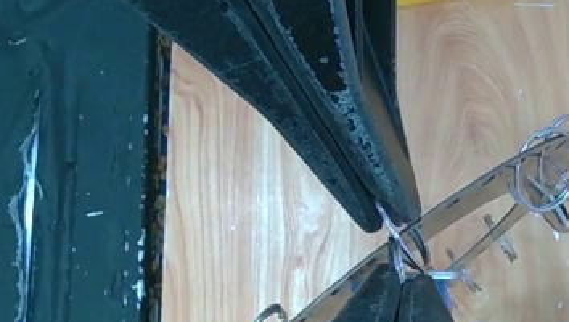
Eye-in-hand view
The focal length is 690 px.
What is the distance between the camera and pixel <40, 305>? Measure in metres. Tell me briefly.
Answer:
Estimated at 0.40 m.
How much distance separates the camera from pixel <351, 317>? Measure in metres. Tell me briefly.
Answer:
The camera is 0.11 m from pixel <351, 317>.
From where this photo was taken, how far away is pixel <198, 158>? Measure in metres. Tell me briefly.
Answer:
Close to 0.40 m.
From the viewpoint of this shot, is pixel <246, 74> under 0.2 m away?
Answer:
Yep.
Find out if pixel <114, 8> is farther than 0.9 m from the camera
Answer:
Nope.
